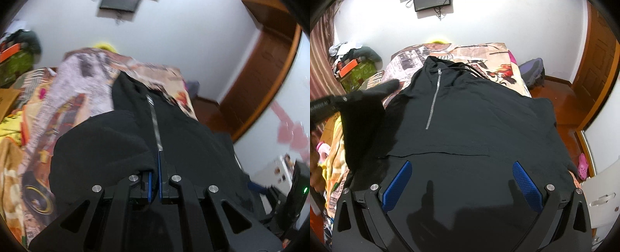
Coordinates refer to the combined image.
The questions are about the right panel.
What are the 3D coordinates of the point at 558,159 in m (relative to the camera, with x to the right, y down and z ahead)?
(0.173, 0.055, 0.154)

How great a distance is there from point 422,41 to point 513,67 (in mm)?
1172

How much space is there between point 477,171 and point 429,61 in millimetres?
455

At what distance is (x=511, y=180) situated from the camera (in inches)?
5.76

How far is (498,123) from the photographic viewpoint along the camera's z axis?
0.22m

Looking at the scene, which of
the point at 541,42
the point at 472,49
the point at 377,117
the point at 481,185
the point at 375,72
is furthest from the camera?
the point at 375,72

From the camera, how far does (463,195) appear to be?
0.459ft

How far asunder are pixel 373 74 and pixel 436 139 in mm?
1812

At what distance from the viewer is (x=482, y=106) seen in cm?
25.4

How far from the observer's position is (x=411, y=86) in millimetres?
331

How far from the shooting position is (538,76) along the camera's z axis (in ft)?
3.57

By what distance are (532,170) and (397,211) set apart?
217 mm

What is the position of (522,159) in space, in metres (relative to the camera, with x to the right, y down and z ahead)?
(0.096, 0.049, 0.165)

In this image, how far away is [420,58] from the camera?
1.868ft

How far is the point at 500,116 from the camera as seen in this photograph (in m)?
0.23

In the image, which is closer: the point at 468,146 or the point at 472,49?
the point at 468,146

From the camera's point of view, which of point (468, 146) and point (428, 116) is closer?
point (468, 146)
